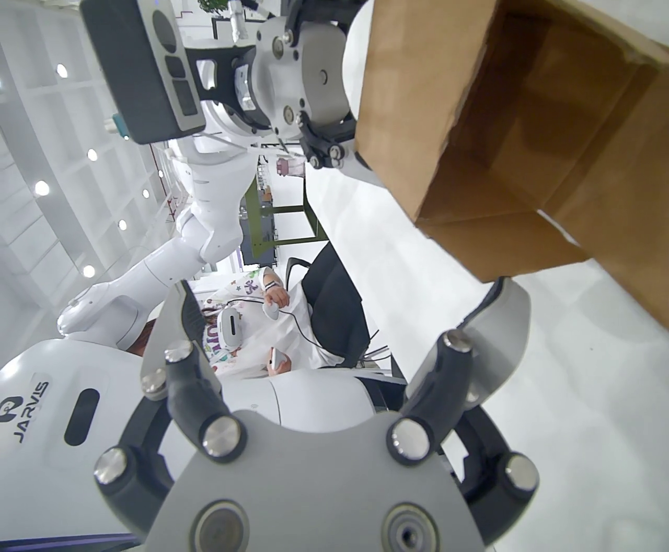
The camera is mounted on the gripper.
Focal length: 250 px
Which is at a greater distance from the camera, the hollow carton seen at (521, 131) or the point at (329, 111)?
The point at (329, 111) is the farther one.
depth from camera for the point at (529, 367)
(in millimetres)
Approximately 144 mm.
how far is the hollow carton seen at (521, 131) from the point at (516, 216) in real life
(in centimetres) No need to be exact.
Around 5 cm, point to point.
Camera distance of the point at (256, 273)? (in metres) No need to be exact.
Looks like 1.09 m.
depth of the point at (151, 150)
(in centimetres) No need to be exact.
588 cm or so.
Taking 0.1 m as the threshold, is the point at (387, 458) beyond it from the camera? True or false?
False.
